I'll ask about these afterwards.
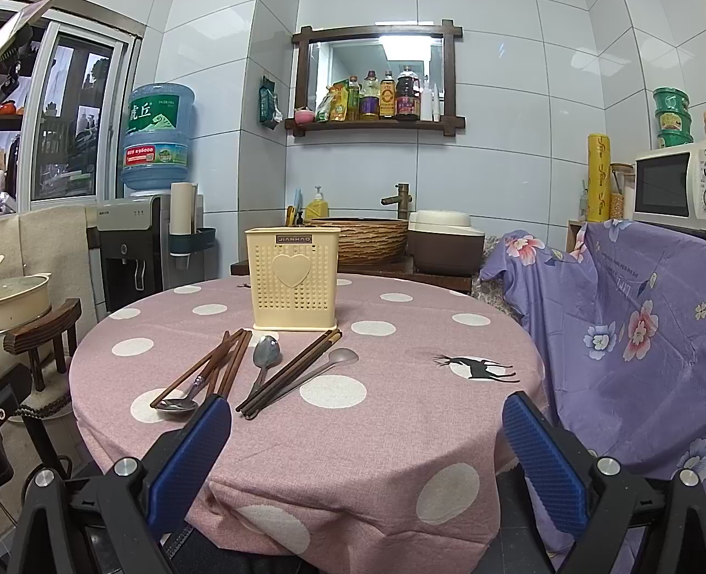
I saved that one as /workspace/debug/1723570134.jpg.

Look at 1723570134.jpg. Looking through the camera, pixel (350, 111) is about 128 centimetres away.
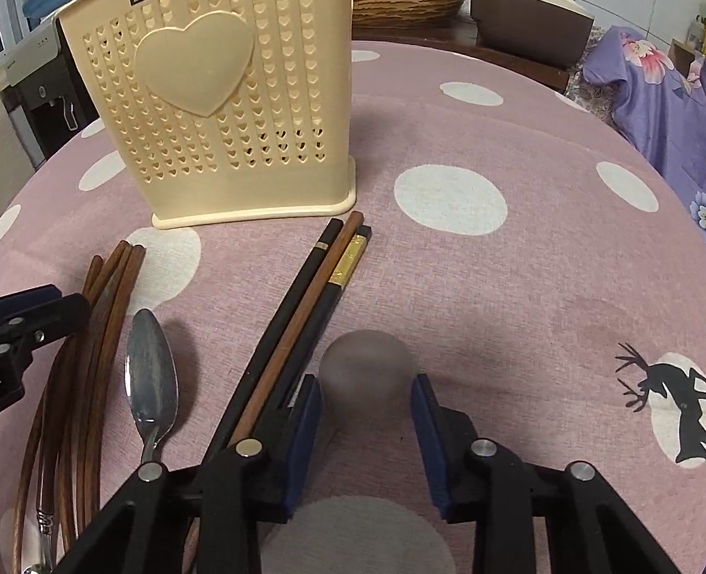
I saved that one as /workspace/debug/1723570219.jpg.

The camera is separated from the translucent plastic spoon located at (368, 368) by 13 centimetres.
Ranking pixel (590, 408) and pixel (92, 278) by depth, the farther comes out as pixel (92, 278).
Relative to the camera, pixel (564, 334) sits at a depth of 14 centimetres.
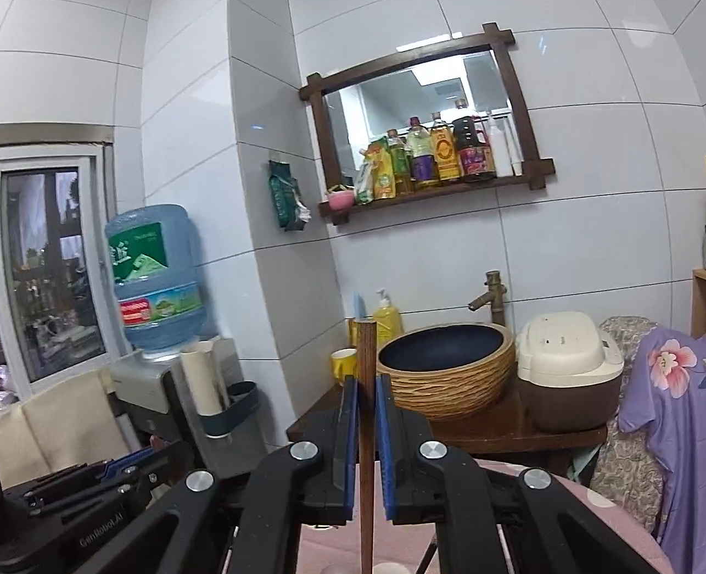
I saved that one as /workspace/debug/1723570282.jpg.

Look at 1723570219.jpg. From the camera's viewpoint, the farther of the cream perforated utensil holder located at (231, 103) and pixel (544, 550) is the cream perforated utensil holder located at (231, 103).
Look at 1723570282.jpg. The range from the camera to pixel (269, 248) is 90 centimetres.
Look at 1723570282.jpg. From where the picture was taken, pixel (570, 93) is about 76 centimetres away.
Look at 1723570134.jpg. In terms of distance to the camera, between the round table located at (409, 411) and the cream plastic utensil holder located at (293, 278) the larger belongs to the cream plastic utensil holder.
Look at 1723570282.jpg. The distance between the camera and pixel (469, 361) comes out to 91 centimetres.
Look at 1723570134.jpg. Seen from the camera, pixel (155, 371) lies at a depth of 36 centimetres.
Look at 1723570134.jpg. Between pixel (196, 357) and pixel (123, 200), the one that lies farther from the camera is pixel (123, 200).
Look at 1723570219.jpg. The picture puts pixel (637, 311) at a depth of 14 centimetres.
